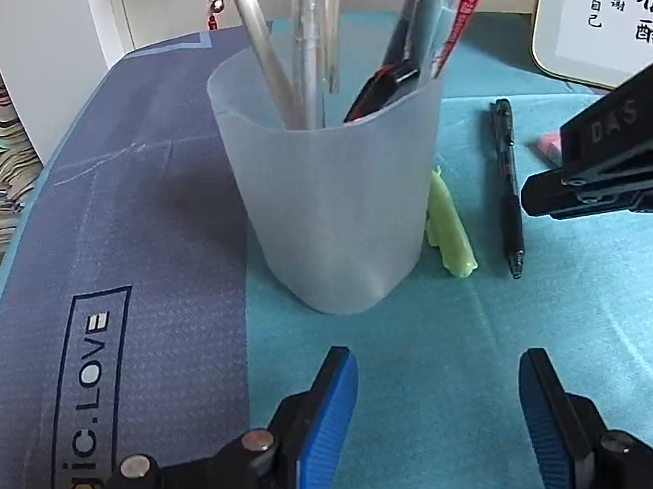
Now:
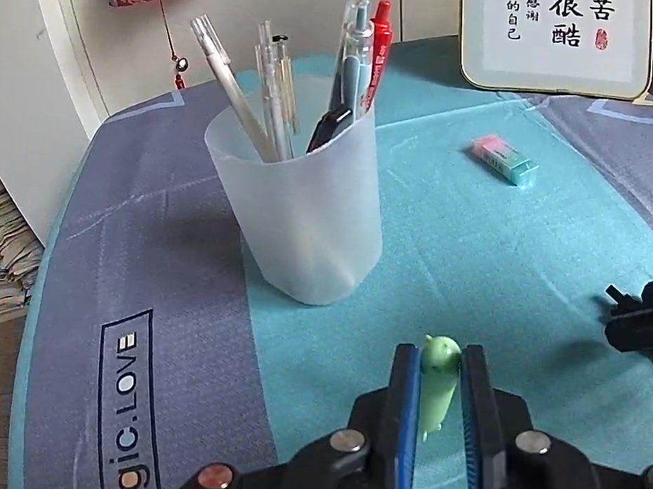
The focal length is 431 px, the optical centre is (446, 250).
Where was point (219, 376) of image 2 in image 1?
[199, 387]
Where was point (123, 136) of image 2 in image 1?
[138, 76]
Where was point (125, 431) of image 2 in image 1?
[83, 434]
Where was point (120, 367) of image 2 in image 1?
[86, 352]
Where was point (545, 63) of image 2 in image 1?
[625, 59]
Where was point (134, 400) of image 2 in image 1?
[96, 397]
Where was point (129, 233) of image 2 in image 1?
[122, 188]
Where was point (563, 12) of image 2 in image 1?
[651, 6]
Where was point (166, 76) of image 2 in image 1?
[199, 17]
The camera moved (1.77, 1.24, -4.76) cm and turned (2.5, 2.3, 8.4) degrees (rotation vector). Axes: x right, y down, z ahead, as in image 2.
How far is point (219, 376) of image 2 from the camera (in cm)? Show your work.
In image 1: (199, 387)
Lens distortion: too large to triangulate
Depth by eye: about 18.5 cm
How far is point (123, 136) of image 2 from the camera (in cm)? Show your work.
In image 1: (138, 76)
Lens distortion: too large to triangulate
Depth by eye: about 32.7 cm
